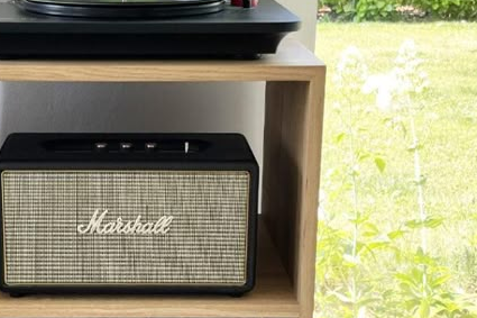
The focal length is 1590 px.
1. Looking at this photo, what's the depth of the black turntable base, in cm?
208cm.
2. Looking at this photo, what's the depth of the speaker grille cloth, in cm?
218cm.
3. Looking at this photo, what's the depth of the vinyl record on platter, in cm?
212cm.
